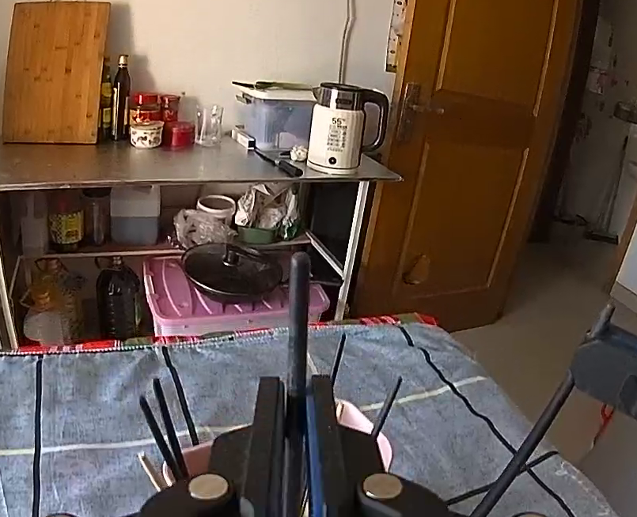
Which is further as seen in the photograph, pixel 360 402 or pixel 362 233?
pixel 362 233

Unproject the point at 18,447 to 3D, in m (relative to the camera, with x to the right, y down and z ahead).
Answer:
(-0.292, 0.186, 0.386)

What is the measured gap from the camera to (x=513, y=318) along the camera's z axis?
2.185m

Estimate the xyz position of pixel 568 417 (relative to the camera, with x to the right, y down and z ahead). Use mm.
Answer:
(955, 596, 1606)

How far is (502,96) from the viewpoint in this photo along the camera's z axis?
5.052ft

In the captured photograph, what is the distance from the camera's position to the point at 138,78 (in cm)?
136.7

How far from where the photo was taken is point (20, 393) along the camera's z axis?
0.447 metres

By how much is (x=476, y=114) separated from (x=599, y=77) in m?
2.276

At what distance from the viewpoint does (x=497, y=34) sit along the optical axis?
55.72 inches

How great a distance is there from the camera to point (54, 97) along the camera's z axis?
122.0 centimetres

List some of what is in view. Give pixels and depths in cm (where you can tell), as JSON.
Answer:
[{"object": "black chopstick", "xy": [297, 322]}, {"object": "wooden door", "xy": [480, 116], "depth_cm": 154.0}]

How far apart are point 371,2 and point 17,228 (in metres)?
1.400

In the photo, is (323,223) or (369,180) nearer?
(369,180)

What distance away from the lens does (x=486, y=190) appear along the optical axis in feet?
5.617

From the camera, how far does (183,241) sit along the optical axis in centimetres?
148.7

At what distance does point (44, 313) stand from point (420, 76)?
4.354 ft

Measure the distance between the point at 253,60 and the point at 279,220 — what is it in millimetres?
545

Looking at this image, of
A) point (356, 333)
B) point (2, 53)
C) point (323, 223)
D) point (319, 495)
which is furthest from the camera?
point (323, 223)
